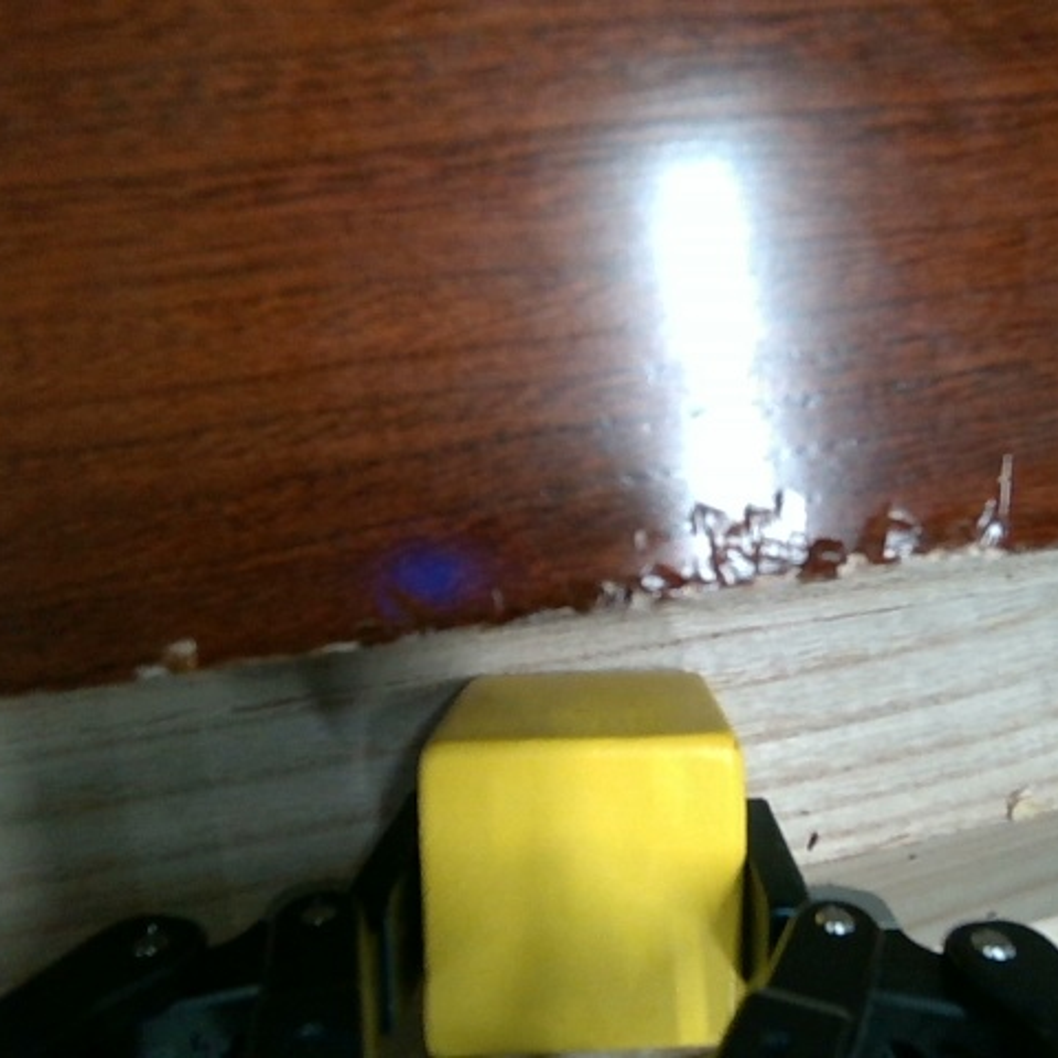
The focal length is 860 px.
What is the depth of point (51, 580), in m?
0.083
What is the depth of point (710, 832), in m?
0.133
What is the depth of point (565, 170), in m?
0.093
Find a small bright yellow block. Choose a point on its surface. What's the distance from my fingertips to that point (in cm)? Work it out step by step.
Where the fingertips would meet: at (595, 843), depth ≈ 16.4 cm
Small bright yellow block: at (578, 847), depth ≈ 13.1 cm
Ahead = object depth - fingertip depth = 13.1 - 16.4 = -3.3 cm
Right of the fingertips ≈ 0.0 cm
Down from the fingertips ≈ -1.1 cm
Straight-line distance = √(ahead² + right² + down²) = √((-3.3)² + 0.0² + (-1.1)²) = 3.5 cm
